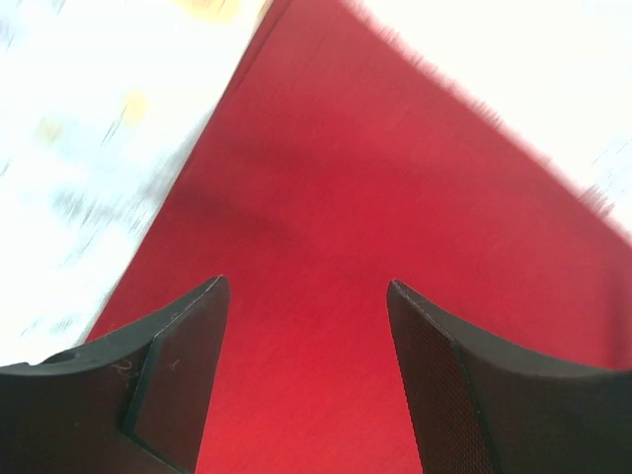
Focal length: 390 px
Are the gripper fingertips closer than 4 cm to the red cloth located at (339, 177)?

no

